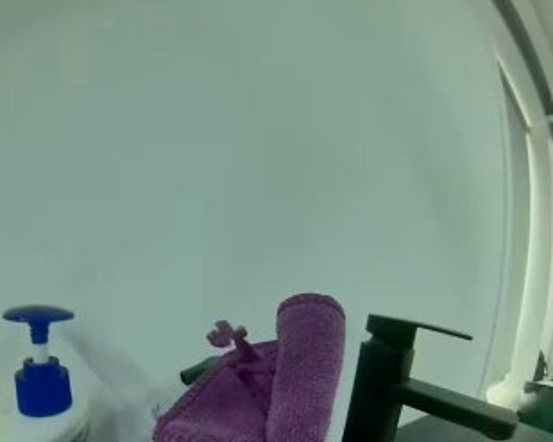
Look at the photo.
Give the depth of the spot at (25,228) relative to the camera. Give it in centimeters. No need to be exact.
approximately 14 cm

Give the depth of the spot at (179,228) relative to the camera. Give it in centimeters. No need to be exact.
approximately 20 cm

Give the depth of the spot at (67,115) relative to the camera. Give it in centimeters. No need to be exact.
approximately 17 cm

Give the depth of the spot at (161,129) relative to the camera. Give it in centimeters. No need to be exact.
approximately 20 cm

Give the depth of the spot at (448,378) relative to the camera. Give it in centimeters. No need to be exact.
approximately 43 cm

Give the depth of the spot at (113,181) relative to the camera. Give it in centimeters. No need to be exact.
approximately 18 cm

